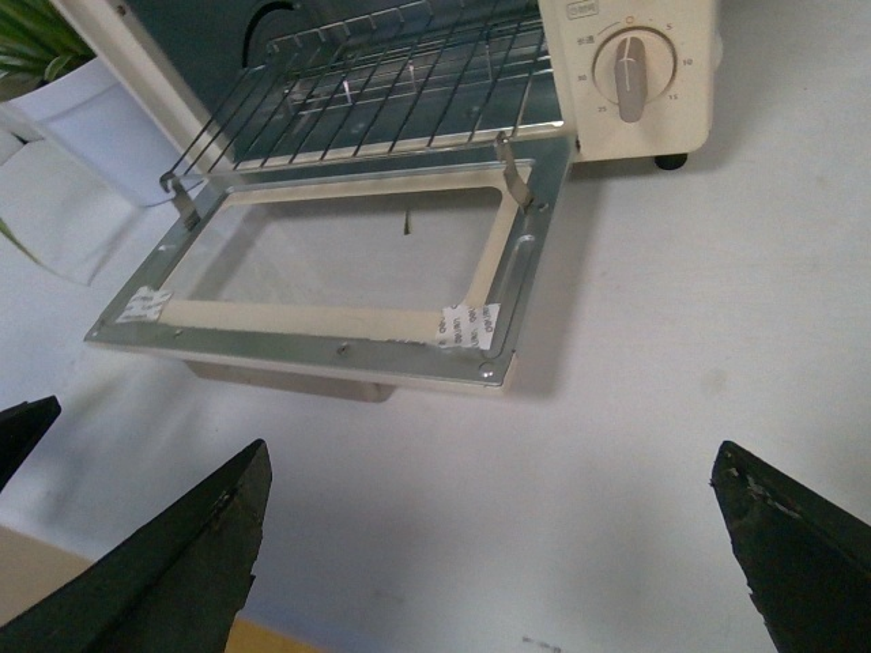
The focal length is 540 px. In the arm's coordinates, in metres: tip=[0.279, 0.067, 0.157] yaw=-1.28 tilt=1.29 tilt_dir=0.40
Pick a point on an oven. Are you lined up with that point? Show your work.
Oven: pixel (379, 150)
Going straight down, the gripper lands at: (590, 635)
Gap right in the picture ≈ -0.076 m
Gap up in the picture ≈ 0.280 m
Picture right, in the arm's axes = (cos(yaw), sin(yaw)) = (cos(-1.28), sin(-1.28)) = (0.287, -0.958)
Picture up, in the arm's axes = (-sin(yaw), cos(yaw)) = (0.958, 0.287)
Move = gap right × picture right + gap up × picture up = -0.076 × (0.287, -0.958) + 0.280 × (0.958, 0.287) = (0.246, 0.153) m
Target = tip + move = (0.279, 0.067) + (0.246, 0.153) = (0.525, 0.220) m
Length of the move = √(0.246² + 0.153²) = 0.290 m
Lined up (within 0.02 m)? 0.290 ≥ 0.02, so no
